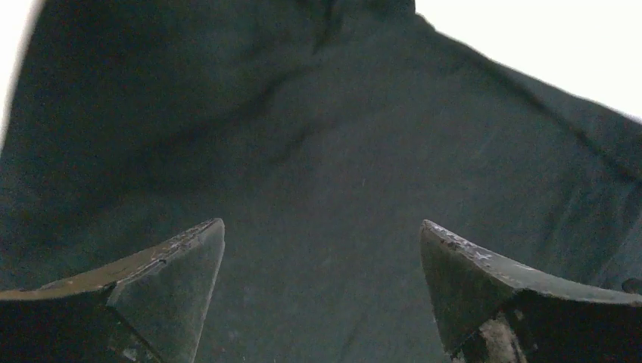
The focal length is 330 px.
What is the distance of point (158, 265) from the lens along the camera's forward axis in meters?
0.092

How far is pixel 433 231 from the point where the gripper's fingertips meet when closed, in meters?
0.050

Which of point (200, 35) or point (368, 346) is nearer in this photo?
point (200, 35)

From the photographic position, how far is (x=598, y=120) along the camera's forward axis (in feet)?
1.105

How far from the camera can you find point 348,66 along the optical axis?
23.0 cm

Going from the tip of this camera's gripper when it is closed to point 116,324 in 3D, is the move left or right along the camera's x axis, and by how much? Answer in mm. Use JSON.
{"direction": "left", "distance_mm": 45}

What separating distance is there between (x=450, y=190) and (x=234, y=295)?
0.197 metres

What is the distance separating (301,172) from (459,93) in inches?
5.88

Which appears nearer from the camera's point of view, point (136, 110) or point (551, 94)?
point (136, 110)

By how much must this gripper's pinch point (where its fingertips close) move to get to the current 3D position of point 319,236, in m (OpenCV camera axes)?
(-0.001, 0.020, 0.099)

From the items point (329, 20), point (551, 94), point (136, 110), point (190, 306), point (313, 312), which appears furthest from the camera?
point (551, 94)

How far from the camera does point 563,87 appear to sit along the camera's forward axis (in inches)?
12.32

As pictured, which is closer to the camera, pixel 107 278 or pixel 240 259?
pixel 107 278

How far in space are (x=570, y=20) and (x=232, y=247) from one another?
1.185ft

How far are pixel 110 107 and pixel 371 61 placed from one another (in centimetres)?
17.1

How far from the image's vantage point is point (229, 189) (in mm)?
218

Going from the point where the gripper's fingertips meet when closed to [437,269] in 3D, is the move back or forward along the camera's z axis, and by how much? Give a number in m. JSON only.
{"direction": "back", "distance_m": 0.025}

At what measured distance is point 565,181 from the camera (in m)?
0.338

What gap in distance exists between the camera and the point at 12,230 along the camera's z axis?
18.0 cm

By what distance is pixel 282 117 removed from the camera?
0.724 ft

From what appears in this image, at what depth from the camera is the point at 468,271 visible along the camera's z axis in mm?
98

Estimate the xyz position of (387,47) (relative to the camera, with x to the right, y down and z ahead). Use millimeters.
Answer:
(47, -101, 237)

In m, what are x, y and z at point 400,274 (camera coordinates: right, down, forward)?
(0.068, 0.078, 0.283)

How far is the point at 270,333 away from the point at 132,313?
0.189 m

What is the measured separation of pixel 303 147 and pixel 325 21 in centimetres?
8.5

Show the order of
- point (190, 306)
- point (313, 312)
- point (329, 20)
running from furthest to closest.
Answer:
1. point (313, 312)
2. point (329, 20)
3. point (190, 306)

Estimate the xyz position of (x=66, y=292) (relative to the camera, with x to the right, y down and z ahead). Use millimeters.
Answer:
(-51, 22, 64)
